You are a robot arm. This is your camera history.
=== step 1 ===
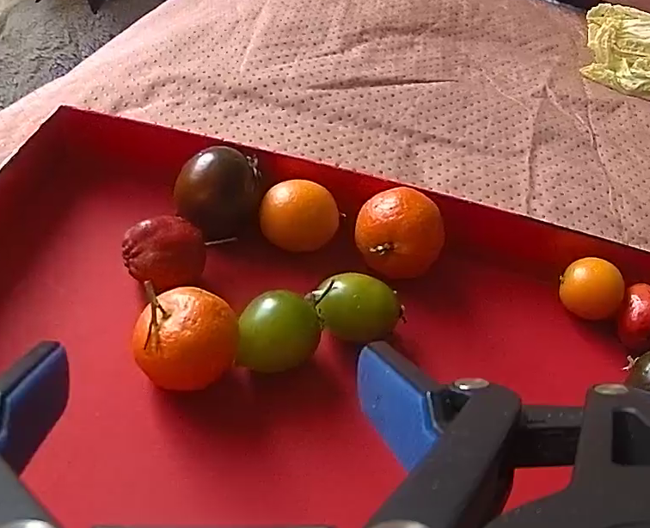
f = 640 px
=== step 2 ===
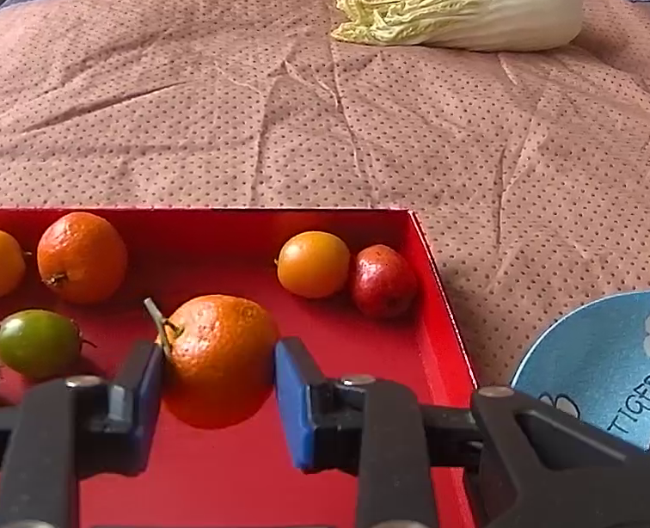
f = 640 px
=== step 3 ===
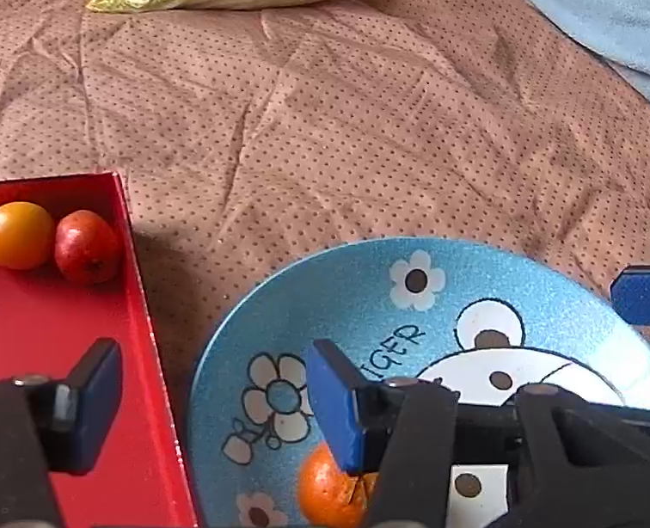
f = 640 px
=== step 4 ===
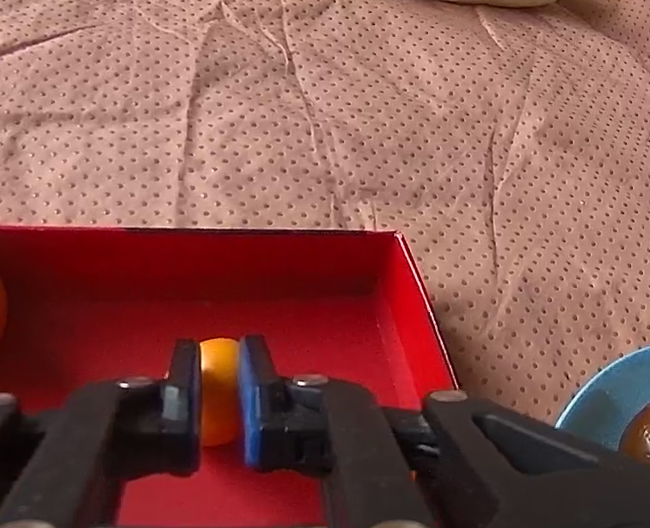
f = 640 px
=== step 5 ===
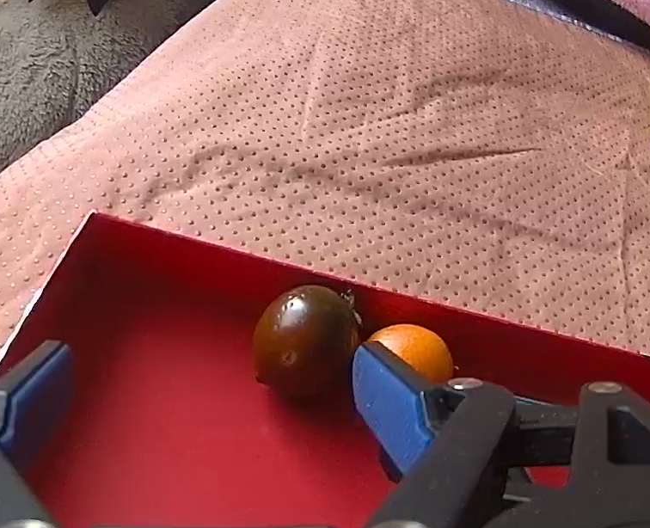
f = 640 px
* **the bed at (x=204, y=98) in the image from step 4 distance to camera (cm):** 29.4
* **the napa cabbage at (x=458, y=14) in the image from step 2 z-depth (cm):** 45.9
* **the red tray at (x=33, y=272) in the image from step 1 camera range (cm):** 25.5
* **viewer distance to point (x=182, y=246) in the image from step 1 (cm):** 25.3
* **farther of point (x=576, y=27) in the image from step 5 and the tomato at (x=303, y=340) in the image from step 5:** point (x=576, y=27) in the image from step 5
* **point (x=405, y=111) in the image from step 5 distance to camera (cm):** 36.5
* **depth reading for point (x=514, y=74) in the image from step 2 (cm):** 44.7
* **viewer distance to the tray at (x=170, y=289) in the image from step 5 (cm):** 24.5
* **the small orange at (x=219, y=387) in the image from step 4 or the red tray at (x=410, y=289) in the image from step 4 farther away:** red tray
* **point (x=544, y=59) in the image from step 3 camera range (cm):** 48.8
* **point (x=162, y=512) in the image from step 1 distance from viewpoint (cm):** 20.1
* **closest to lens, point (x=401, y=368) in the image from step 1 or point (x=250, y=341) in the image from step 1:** point (x=401, y=368) in the image from step 1
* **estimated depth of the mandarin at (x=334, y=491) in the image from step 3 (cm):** 19.5
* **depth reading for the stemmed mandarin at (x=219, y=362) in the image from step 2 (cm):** 15.0
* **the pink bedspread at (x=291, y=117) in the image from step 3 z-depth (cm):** 37.2
